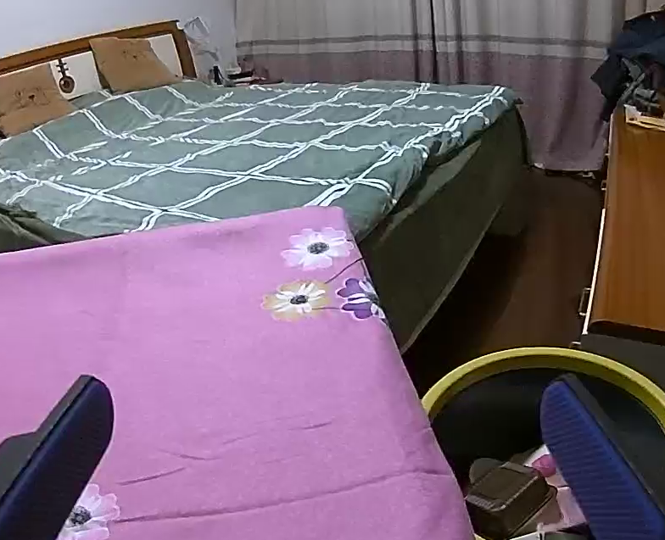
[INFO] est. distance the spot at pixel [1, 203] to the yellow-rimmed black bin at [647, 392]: 1.79 meters
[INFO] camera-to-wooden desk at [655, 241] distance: 0.87 meters
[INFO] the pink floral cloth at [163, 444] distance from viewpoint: 0.34 meters
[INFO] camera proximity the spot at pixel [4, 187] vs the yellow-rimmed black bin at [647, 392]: The yellow-rimmed black bin at [647, 392]
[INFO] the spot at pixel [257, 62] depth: 3.61 meters
